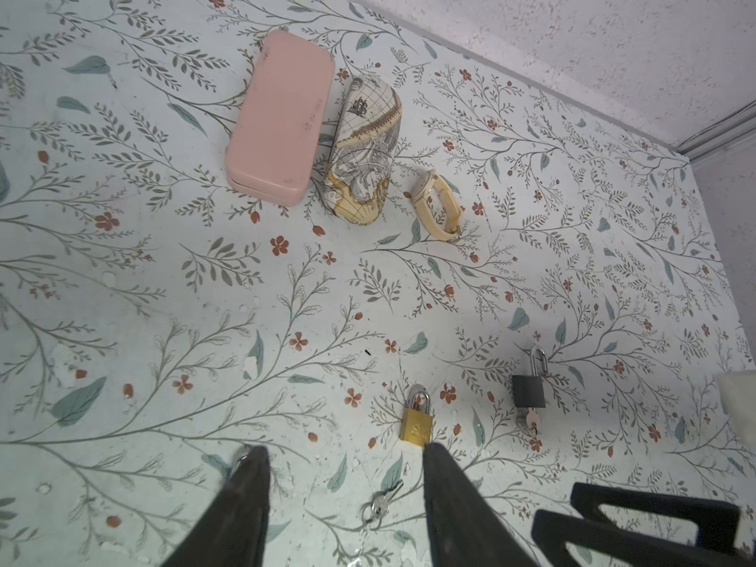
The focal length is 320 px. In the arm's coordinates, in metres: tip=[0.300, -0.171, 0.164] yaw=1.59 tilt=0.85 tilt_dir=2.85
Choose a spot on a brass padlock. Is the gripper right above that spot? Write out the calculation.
Brass padlock: at (416, 414)
Going straight down, the gripper lands at: (277, 423)
Error right in the image ≈ 0.113 m
Error up in the image ≈ 0.004 m
Image right, in the arm's axes = (cos(yaw), sin(yaw)) = (cos(1.59), sin(1.59)) = (-0.019, 1.000)
Image up, in the arm's axes = (-sin(yaw), cos(yaw)) = (-1.000, -0.019)
Move = error right × image right + error up × image up = 0.113 × (-0.019, 1.000) + 0.004 × (-1.000, -0.019) = (-0.006, 0.113) m
Goal = tip + move = (0.300, -0.171) + (-0.006, 0.113) = (0.294, -0.058) m
Length of the move = √((-0.006)² + 0.113²) = 0.113 m
Lined up (within 0.02 m)? 0.113 ≥ 0.02, so no
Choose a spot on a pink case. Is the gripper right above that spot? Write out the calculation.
Pink case: at (271, 148)
Going straight down, the gripper lands at: (277, 423)
Error right in the image ≈ -0.023 m
Error up in the image ≈ 0.202 m
Image right, in the arm's axes = (cos(yaw), sin(yaw)) = (cos(1.59), sin(1.59)) = (-0.019, 1.000)
Image up, in the arm's axes = (-sin(yaw), cos(yaw)) = (-1.000, -0.019)
Move = error right × image right + error up × image up = -0.023 × (-0.019, 1.000) + 0.202 × (-1.000, -0.019) = (-0.202, -0.027) m
Goal = tip + move = (0.300, -0.171) + (-0.202, -0.027) = (0.098, -0.198) m
Length of the move = √((-0.202)² + (-0.027)²) = 0.204 m
Lined up (within 0.02 m)? 0.204 ≥ 0.02, so no
